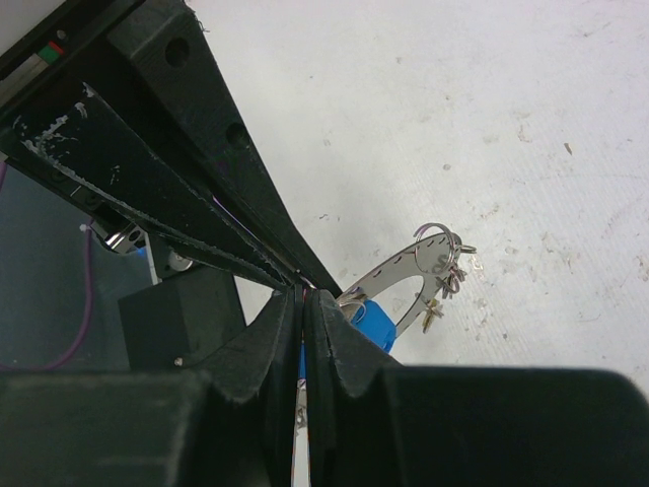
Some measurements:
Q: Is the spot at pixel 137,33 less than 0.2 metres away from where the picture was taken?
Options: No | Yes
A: Yes
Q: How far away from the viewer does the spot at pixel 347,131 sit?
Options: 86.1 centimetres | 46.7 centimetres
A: 46.7 centimetres
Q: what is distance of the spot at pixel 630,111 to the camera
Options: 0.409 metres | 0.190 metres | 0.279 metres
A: 0.409 metres
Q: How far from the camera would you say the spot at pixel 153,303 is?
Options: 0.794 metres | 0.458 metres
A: 0.458 metres
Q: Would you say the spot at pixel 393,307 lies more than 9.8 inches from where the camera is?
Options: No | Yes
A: Yes
